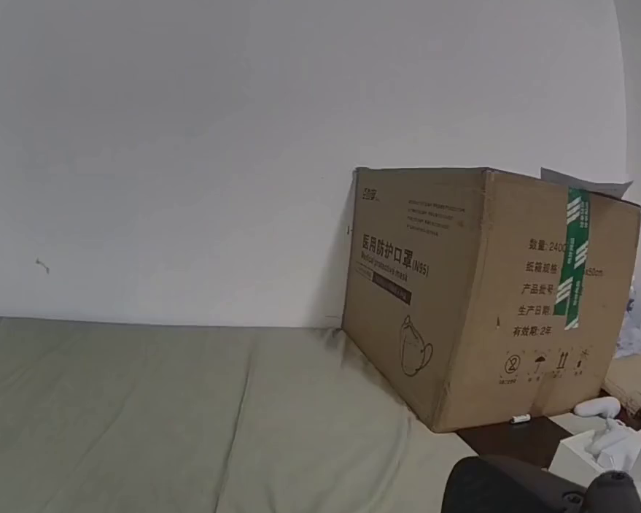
<question>depth from camera for the spot at 112,263
Use centimetres.</question>
<answer>About 107.9 cm</answer>
<question>depth check: the spot at 483,68 vs the spot at 145,297, which is farther</question>
<answer>The spot at 483,68</answer>
<question>How far apart are the spot at 266,159 and the spot at 112,263 in real space, point to point (centimetres)?</question>
<answer>About 54.0 cm</answer>
<question>From where this photo was taken, how far away is the spot at 29,53 (centimetres)?</question>
<answer>About 89.3 cm</answer>
<question>For this image, determine the depth of the spot at 76,225. Use centimetres.</question>
<answer>About 102.8 cm</answer>
<question>How far is the spot at 364,315 from where the picture was taken (centimetres)?</question>
<answer>About 115.1 cm</answer>
